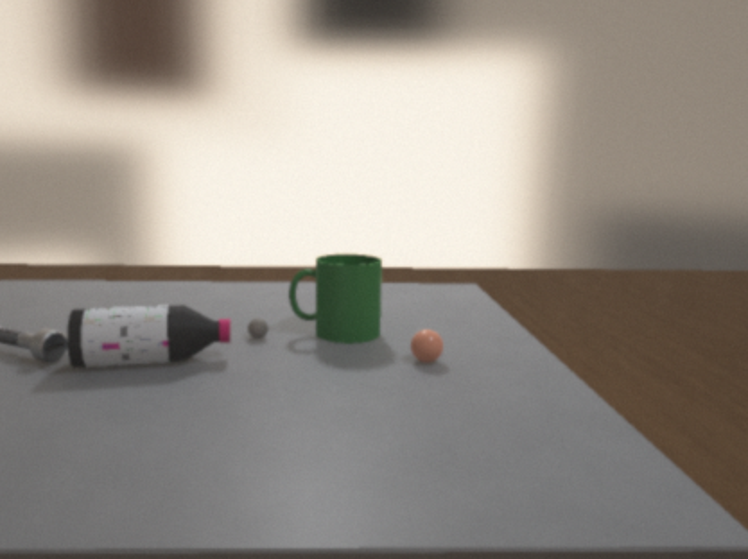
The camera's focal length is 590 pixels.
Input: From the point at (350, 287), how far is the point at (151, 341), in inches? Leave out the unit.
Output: 10.1
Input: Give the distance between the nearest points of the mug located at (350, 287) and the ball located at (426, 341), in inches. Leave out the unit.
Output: 3.2
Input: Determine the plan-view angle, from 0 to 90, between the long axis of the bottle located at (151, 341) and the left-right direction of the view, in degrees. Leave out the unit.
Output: 15
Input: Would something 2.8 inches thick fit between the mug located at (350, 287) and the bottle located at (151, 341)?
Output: yes
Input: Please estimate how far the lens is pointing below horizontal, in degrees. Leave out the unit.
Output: 12
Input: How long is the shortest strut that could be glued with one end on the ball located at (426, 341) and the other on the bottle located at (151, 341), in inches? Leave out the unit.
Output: 8.6
